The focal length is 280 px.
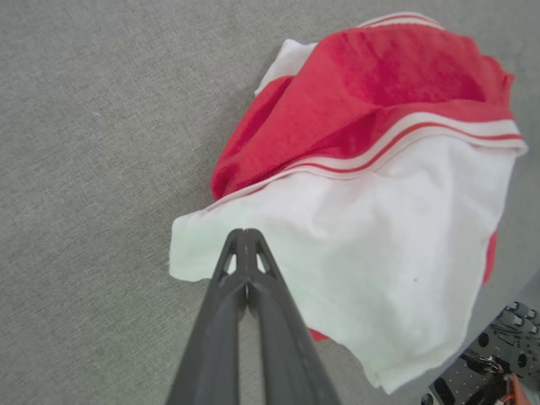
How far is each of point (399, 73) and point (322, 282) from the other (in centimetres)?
10.6

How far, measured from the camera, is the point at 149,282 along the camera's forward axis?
15.3 cm

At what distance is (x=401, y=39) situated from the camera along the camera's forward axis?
0.13 m

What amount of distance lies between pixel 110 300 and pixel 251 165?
0.11 metres

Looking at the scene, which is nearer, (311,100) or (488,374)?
(311,100)

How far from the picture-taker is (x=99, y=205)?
5.78 inches

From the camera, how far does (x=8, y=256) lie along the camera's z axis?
134 millimetres

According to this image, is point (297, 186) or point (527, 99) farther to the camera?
point (527, 99)

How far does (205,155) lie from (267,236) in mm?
76

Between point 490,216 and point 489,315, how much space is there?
197 mm

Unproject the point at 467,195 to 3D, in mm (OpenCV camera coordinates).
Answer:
(79, -3, 115)

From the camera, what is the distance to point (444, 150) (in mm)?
115

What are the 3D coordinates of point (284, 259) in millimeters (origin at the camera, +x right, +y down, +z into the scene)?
(6, 24, 117)

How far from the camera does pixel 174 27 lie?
165mm

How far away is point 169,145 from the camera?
0.16 metres

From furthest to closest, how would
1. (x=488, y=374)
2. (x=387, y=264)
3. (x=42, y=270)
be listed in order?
(x=488, y=374) → (x=42, y=270) → (x=387, y=264)

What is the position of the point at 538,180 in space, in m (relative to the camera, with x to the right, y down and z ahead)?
(0.250, -0.021, 0.264)

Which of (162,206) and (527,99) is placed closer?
(162,206)

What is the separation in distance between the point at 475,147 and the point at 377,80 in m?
0.05

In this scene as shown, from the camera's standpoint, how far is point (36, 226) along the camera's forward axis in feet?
0.45

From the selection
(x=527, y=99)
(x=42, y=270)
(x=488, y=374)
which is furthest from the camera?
(x=488, y=374)

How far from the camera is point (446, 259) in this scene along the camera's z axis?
0.373ft

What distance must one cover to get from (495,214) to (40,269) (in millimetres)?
220
